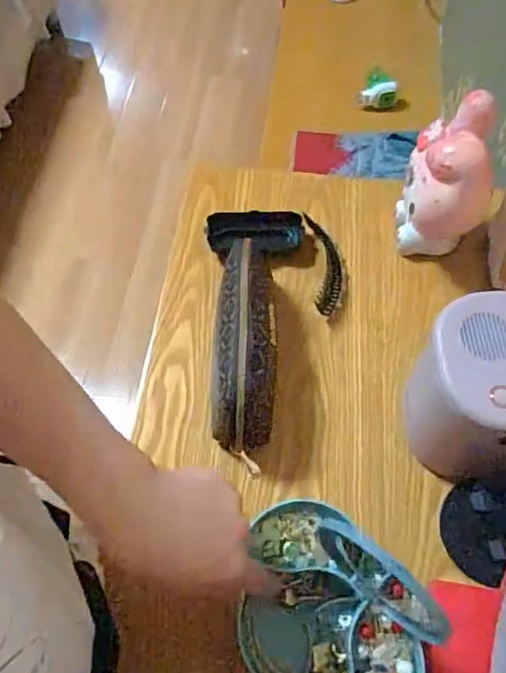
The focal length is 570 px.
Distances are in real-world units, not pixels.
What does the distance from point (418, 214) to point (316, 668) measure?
1.385 feet

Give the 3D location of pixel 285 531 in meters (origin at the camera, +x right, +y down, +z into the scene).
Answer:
(0.026, 0.152, 0.454)

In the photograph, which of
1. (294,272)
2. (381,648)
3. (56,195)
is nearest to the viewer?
(381,648)

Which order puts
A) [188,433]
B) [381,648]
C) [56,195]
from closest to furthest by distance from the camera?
1. [381,648]
2. [188,433]
3. [56,195]

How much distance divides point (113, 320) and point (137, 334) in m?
0.086

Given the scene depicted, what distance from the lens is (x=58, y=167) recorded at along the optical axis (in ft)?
5.663

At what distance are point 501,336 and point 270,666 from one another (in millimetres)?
304

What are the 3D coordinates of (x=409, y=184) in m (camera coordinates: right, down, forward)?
(0.166, -0.162, 0.596)

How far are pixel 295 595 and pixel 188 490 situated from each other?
0.507ft

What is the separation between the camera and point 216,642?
44.6cm

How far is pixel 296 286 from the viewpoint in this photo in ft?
2.094

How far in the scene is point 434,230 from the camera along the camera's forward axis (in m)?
0.596

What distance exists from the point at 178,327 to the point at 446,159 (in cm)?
32.5

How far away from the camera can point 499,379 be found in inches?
16.74

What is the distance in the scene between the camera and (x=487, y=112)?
0.516m

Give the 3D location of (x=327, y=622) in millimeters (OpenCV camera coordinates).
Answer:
(57, 218, 443)

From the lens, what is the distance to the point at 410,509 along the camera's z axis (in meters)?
0.544

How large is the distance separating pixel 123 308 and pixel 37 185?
442 mm

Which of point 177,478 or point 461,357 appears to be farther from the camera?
point 461,357

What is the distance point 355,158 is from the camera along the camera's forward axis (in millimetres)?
941

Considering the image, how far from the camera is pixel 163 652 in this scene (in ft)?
1.462

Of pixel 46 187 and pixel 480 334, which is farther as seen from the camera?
pixel 46 187

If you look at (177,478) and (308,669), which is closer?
(177,478)
